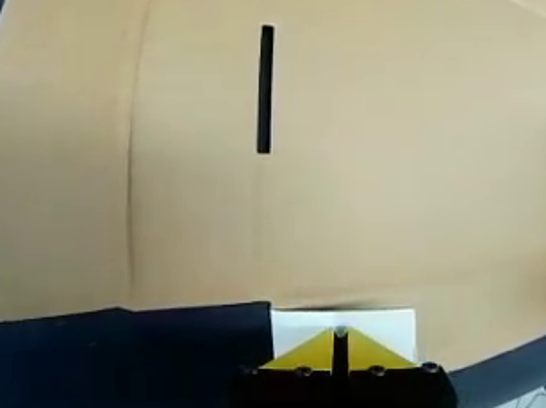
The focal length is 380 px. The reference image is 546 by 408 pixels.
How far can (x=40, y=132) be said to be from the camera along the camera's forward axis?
100 millimetres

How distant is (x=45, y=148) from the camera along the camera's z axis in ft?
0.329

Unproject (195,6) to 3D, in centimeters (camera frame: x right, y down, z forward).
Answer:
(-2.9, -6.6, 11.3)

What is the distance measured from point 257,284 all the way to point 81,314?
57 mm

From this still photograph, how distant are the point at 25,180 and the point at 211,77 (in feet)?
0.223

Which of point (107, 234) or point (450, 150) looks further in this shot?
point (450, 150)

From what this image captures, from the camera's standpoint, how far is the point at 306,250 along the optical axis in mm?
116

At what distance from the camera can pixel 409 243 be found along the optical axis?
12.4cm

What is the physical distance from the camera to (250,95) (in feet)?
0.381

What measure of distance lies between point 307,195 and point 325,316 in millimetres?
39

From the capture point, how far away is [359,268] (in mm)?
119

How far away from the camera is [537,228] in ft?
0.457

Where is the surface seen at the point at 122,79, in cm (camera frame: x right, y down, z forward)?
(-4.8, -3.8, 10.7)

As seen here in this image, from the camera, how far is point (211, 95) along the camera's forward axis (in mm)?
113

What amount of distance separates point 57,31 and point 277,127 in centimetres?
8.4

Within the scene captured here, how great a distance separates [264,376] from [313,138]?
7.4 cm

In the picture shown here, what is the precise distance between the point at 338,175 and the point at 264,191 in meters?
0.025

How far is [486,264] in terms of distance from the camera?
131 millimetres

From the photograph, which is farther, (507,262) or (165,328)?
(507,262)

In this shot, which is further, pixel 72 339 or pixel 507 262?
pixel 507 262

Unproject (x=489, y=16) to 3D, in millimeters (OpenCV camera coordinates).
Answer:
(102, -92, 144)
